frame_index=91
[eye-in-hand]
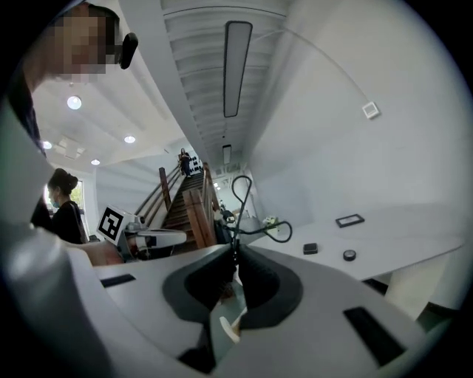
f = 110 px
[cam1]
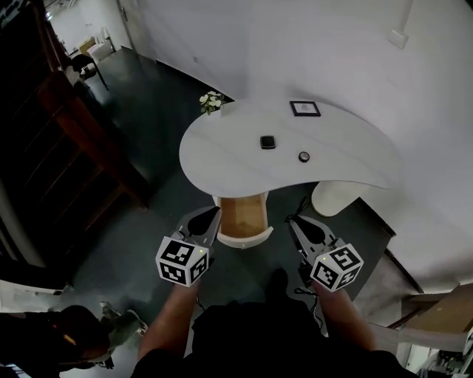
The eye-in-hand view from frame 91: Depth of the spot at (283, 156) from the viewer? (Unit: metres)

Roughly 1.49 m

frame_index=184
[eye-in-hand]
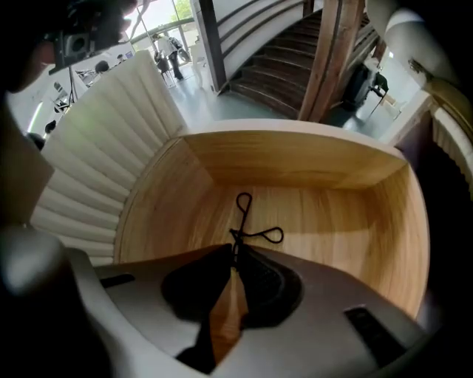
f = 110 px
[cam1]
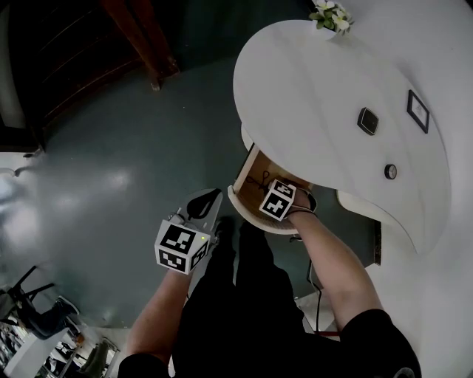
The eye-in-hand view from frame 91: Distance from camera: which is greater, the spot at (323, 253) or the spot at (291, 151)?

The spot at (291, 151)

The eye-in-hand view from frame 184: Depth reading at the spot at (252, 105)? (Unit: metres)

Roughly 1.02 m

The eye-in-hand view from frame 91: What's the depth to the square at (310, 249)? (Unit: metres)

Roughly 0.42 m

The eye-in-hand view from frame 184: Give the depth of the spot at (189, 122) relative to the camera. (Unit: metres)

Roughly 1.07 m

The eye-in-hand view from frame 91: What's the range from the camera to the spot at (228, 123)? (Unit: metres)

Roughly 2.15 m

